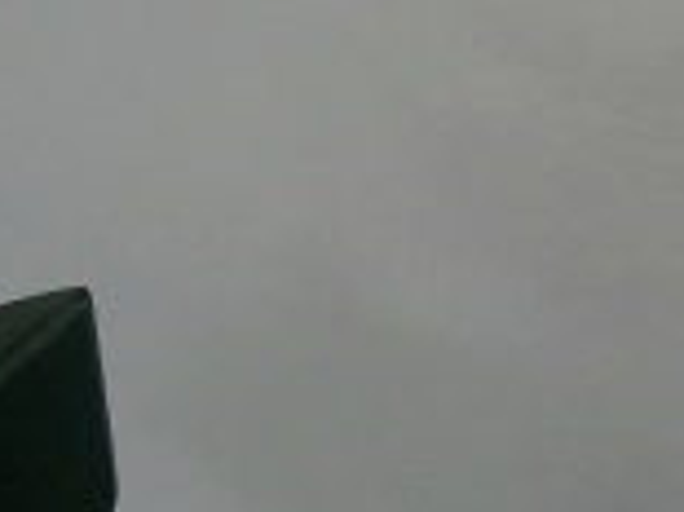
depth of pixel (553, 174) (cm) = 18.4
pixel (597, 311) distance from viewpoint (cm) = 16.9
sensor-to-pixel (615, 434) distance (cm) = 15.8
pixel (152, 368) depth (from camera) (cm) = 18.5
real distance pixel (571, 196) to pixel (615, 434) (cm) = 4.8
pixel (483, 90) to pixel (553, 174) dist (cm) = 2.6
